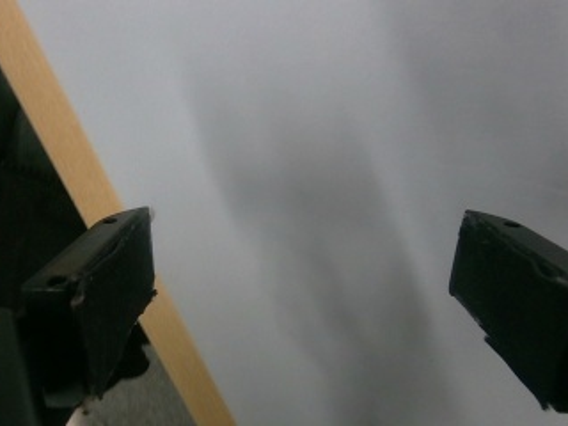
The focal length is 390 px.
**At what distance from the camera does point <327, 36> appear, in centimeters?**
12.9 cm

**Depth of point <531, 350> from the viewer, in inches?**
2.9 in

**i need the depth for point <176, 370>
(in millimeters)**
168 mm

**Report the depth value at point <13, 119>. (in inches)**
7.6 in

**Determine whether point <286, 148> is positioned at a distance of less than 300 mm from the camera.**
yep

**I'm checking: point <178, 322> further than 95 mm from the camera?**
yep

